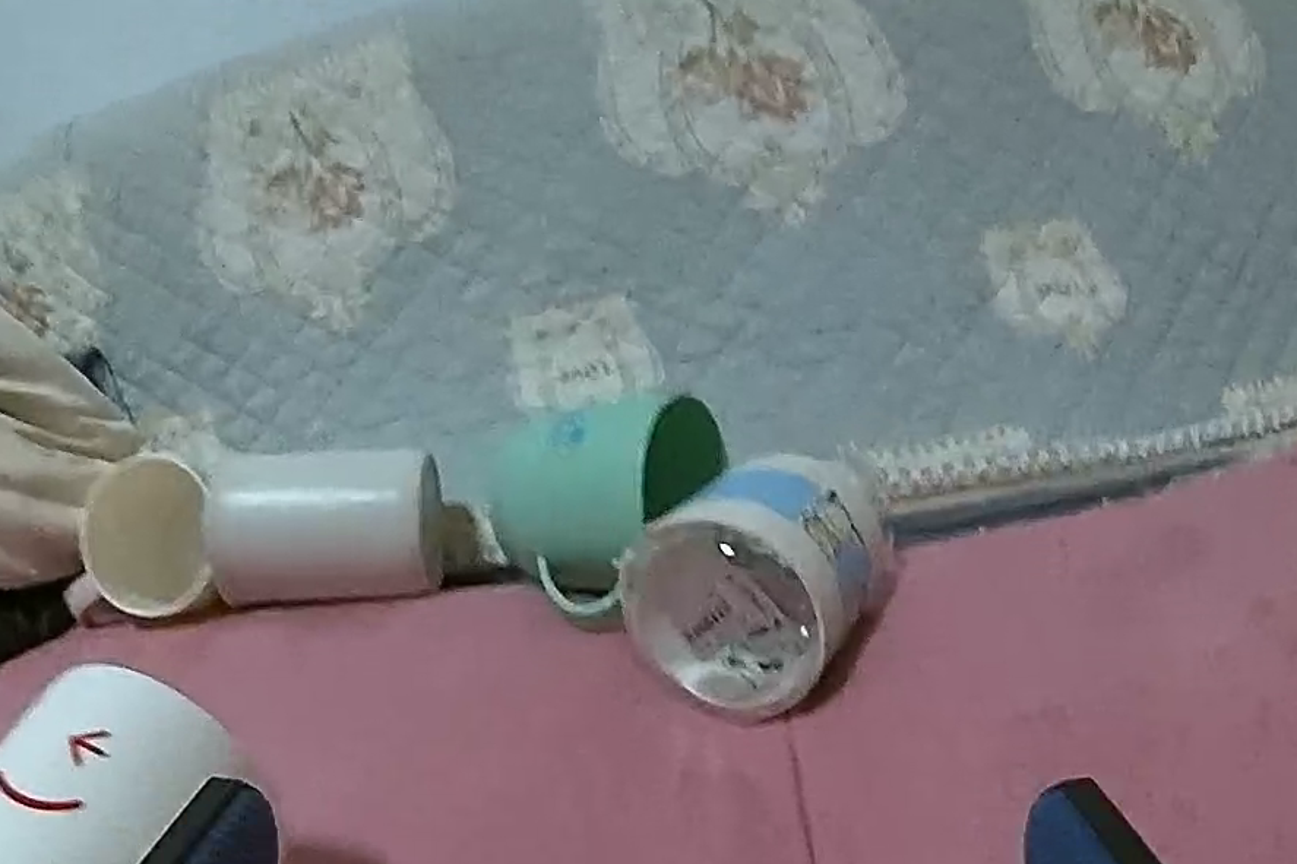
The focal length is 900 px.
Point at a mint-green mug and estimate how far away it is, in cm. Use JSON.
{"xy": [598, 468], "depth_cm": 38.2}
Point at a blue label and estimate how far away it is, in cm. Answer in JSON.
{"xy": [771, 489], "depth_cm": 33.7}
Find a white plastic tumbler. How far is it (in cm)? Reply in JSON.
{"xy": [328, 527], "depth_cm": 41.2}
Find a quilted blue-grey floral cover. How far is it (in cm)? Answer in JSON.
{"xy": [803, 154], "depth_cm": 51.8}
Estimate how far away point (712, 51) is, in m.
0.515
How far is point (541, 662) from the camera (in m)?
0.357
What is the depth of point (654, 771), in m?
0.292
